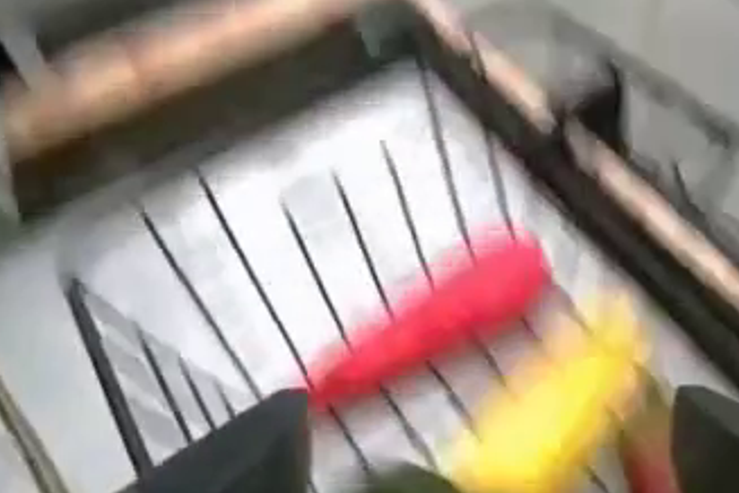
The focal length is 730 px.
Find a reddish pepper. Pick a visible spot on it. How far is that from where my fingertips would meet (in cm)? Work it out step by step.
Where the fingertips would meet: at (499, 423), depth ≈ 10.9 cm
Reddish pepper: at (489, 281), depth ≈ 35.1 cm
Ahead = object depth - fingertip depth = 35.1 - 10.9 = 24.2 cm
Right of the fingertips ≈ 1.9 cm
Down from the fingertips ≈ -2.7 cm
Total distance = √(ahead² + right² + down²) = √(24.2² + 1.9² + (-2.7)²) = 24.4 cm
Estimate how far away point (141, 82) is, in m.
0.558
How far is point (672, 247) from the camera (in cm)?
37.5
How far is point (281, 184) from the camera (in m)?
0.470
